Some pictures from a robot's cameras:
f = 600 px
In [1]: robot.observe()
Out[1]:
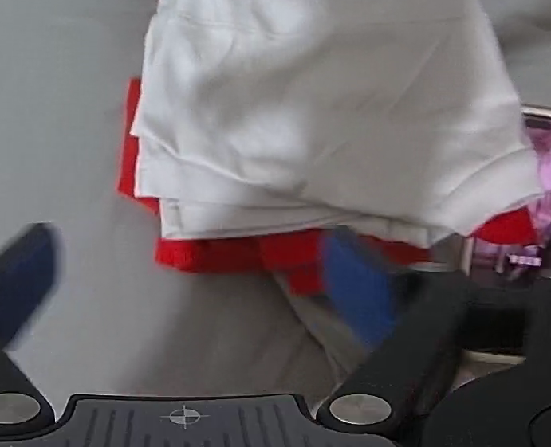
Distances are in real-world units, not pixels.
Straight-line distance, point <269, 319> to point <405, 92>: 15cm.
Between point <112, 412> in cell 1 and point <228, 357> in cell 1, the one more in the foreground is point <112, 412> in cell 1.
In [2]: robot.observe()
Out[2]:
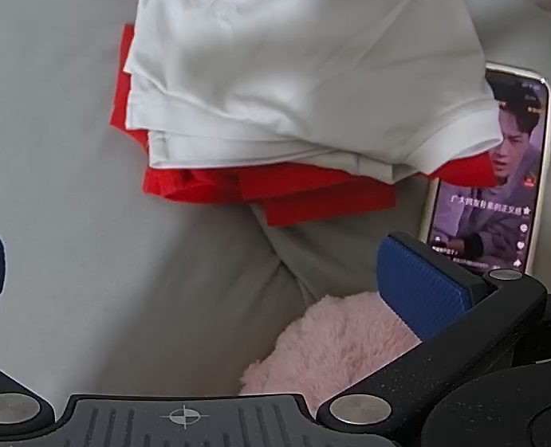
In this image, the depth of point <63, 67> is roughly 40cm.
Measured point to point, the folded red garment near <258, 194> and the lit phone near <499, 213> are 16cm apart.
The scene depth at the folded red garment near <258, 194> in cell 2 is 37cm.
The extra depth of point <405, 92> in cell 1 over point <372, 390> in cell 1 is 25cm.
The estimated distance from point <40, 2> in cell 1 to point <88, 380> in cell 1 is 29cm.
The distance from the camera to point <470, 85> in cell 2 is 34cm.
